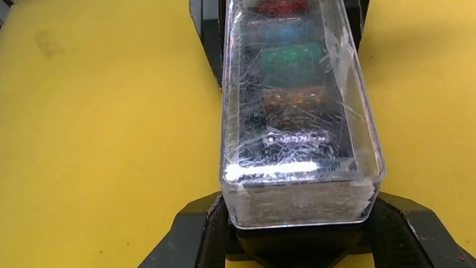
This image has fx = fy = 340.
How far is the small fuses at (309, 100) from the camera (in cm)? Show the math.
True size ≈ 4.0 cm
Edge pixels: (222, 100), (367, 100)
Size in pixels = 367 − 222 = 145 px
Distance = focal length × true size ÷ size in pixels = 340 × 4.0 ÷ 145 = 9.4 cm
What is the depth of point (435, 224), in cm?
7.1
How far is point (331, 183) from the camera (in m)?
0.078
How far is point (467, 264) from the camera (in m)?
0.062
